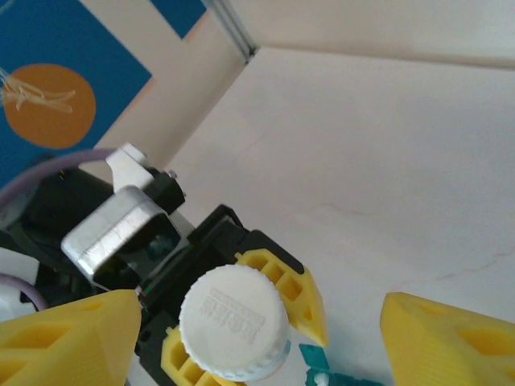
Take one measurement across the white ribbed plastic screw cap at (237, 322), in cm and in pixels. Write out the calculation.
Real size ≈ 4.1 cm
Edge pixels: (179, 322), (288, 322)
Size in the image = 288 − 179 = 109 px
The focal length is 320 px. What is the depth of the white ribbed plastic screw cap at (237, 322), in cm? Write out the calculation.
Distance from the camera = focal length × real size ÷ size in the image = 320 × 4.1 ÷ 109 = 12.0 cm
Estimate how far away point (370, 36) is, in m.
0.561
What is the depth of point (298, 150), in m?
0.561
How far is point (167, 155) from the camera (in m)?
0.809
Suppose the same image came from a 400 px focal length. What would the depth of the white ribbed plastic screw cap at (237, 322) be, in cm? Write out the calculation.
Distance from the camera = focal length × real size ÷ size in the image = 400 × 4.1 ÷ 109 = 15.0 cm
